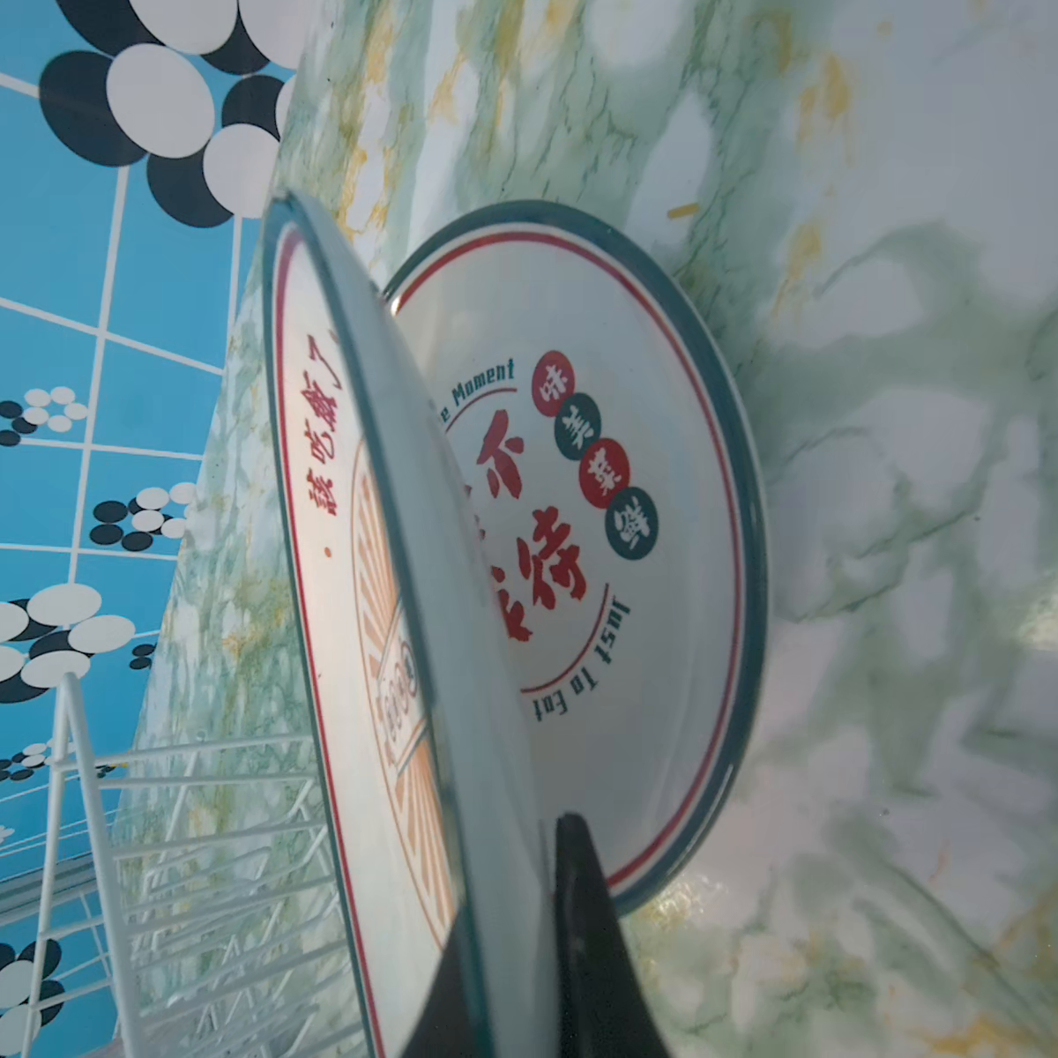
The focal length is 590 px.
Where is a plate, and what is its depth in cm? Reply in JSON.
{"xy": [592, 424], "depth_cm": 16.8}
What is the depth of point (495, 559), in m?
0.20
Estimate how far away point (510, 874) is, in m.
0.06
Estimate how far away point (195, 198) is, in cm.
39.4
